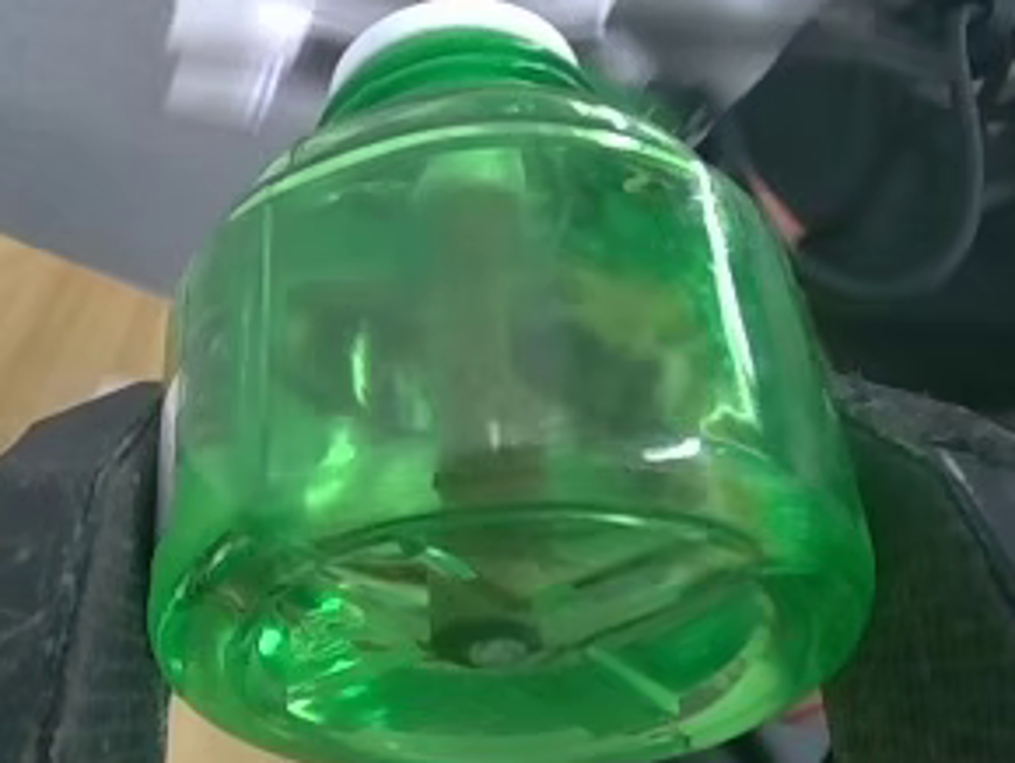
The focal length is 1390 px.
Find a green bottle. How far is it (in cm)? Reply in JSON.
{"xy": [516, 512], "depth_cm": 6.9}
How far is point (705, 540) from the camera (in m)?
0.07
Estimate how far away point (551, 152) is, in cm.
8.3
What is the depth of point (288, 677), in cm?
8.3
